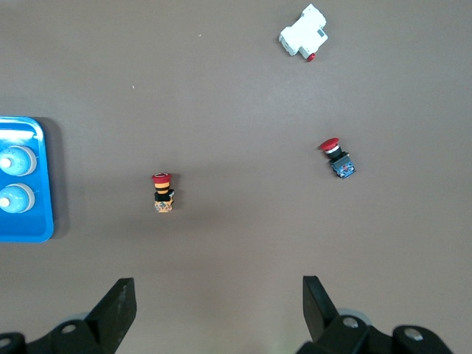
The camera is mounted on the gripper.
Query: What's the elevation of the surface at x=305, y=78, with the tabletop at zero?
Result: ~0 millimeters
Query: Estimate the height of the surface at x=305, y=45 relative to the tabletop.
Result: ~34 millimeters
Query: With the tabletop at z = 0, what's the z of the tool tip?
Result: ~440 millimeters
